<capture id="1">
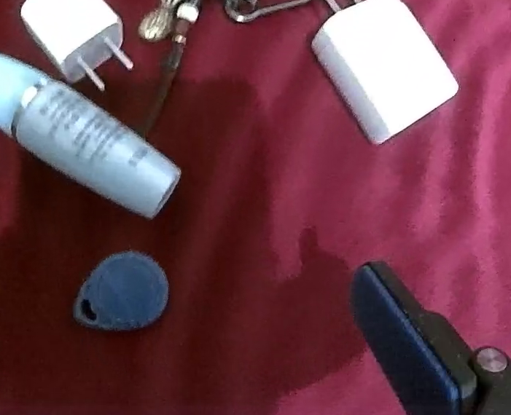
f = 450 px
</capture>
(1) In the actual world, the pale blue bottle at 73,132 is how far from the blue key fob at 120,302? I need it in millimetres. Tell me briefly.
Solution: Roughly 60 mm in a straight line.
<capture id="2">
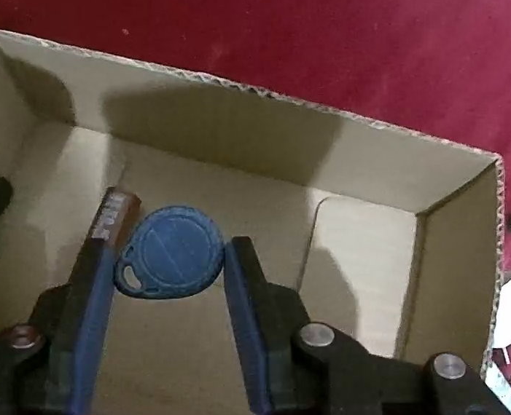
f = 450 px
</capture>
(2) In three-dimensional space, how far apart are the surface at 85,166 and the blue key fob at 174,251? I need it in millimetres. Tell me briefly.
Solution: ~101 mm
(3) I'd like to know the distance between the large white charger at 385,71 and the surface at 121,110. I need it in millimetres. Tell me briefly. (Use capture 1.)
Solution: approx 103 mm
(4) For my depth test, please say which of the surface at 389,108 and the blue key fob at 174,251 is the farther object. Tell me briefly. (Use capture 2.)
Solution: the surface at 389,108
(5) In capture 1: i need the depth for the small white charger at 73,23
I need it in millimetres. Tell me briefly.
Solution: Somewhere near 141 mm.
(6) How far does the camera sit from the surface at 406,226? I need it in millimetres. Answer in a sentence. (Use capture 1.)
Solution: It's 180 mm away.
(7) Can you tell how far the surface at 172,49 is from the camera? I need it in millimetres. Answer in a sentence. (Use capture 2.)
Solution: Its depth is about 227 mm.
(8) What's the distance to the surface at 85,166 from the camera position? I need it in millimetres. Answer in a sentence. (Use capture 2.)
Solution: The surface at 85,166 sits about 202 mm away.
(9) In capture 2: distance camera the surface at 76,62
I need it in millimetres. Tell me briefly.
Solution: Looks like 152 mm.
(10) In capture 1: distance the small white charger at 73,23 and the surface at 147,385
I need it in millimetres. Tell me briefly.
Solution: Around 132 mm.
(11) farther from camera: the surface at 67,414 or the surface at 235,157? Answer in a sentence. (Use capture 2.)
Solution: That would be the surface at 235,157.
